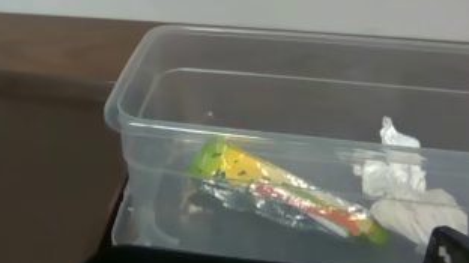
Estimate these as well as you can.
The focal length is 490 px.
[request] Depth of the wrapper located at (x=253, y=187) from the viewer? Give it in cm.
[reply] 28.2 centimeters.
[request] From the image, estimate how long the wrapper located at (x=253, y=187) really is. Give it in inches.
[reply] 4.1 inches.
